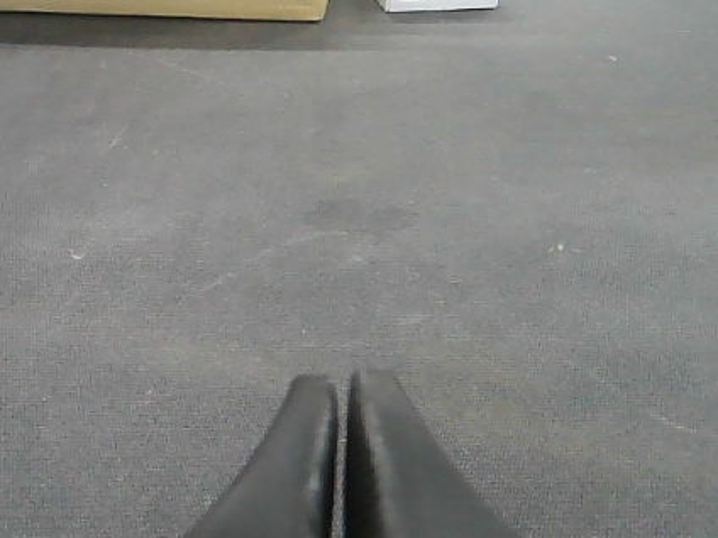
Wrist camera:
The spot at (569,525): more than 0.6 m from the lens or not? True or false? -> False.
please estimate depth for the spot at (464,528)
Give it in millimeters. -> 81 mm.
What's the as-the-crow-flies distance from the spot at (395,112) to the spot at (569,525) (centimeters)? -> 44.5 cm.
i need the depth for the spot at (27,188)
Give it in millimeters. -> 554 mm.
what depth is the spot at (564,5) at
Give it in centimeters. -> 104.3 cm.
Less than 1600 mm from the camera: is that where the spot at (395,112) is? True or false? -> True.
